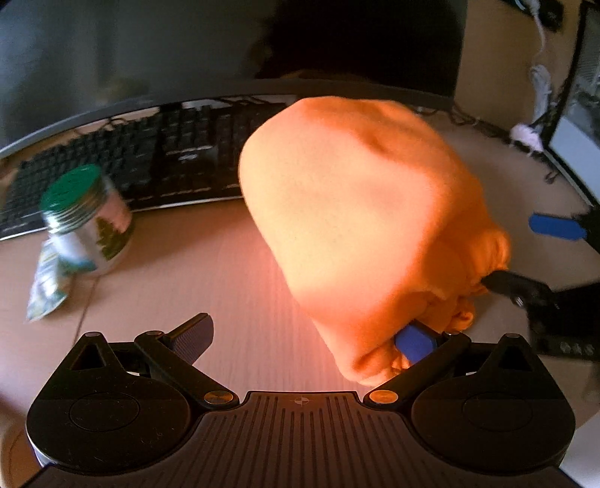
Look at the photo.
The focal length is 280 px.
the spot at pixel x=223, y=80 depth (from camera):
24.7 cm
camera range to the spot at pixel x=147, y=133:
27.3 cm
camera depth of the spot at pixel x=214, y=131:
28.1 cm
the spot at pixel x=142, y=344 distance from lens:
8.2 cm
